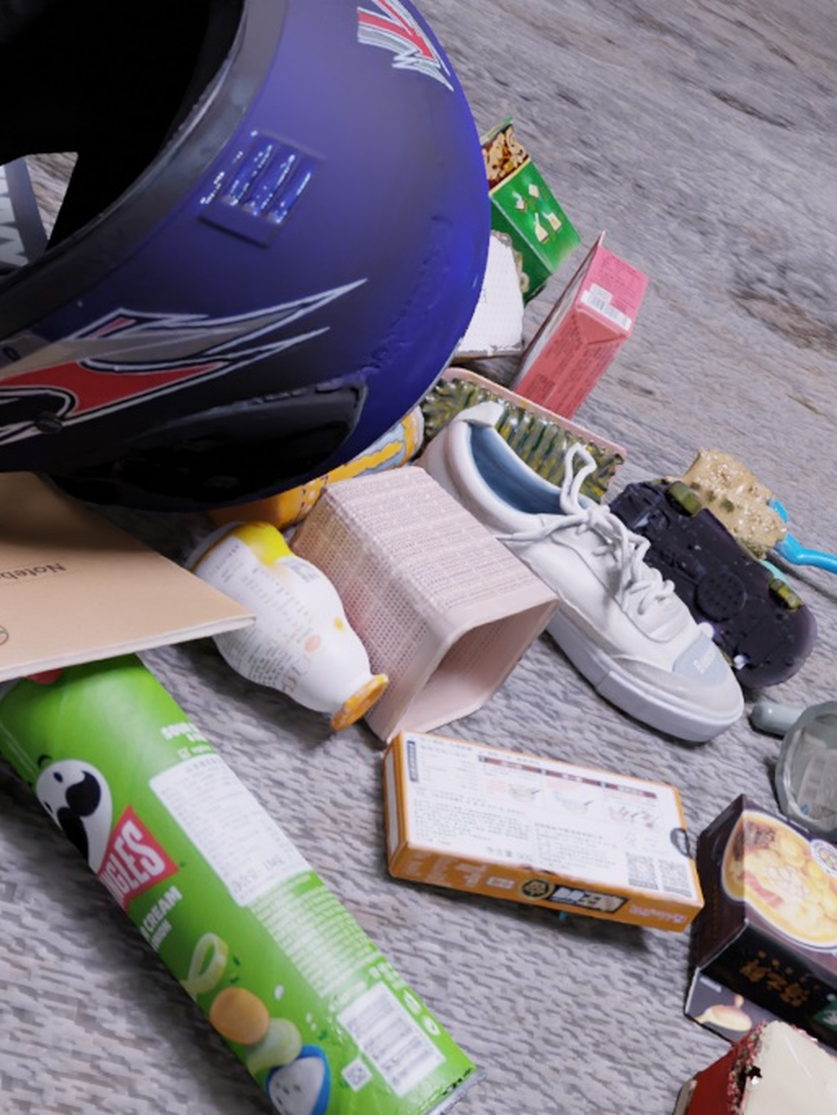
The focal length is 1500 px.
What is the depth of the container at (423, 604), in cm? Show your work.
Endpoints: (367, 474), (469, 714)
True size ≈ 13.3 cm
Size in pixels = √((469 − 367)² + (714 − 474)²) = 261 px
Depth = focal length × true size / size in pixels = 1500 × 13.3 / 261 = 76.4 cm
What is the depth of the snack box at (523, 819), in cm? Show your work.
Endpoints: (385, 801), (694, 862)
True size ≈ 15.2 cm
Size in pixels = √((694 − 385)² + (862 − 801)²) = 315 px
Depth = focal length × true size / size in pixels = 1500 × 15.2 / 315 = 72.4 cm
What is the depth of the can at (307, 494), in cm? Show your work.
Endpoints: (220, 524), (423, 418)
True size ≈ 12.7 cm
Size in pixels = √((423 − 220)² + (524 − 418)²) = 229 px
Depth = focal length × true size / size in pixels = 1500 × 12.7 / 229 = 83.2 cm
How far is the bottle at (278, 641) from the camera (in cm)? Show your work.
Endpoints: (198, 546), (368, 711)
True size ≈ 11.4 cm
Size in pixels = √((368 − 198)² + (711 − 546)²) = 237 px
Depth = focal length × true size / size in pixels = 1500 × 11.4 / 237 = 72.2 cm
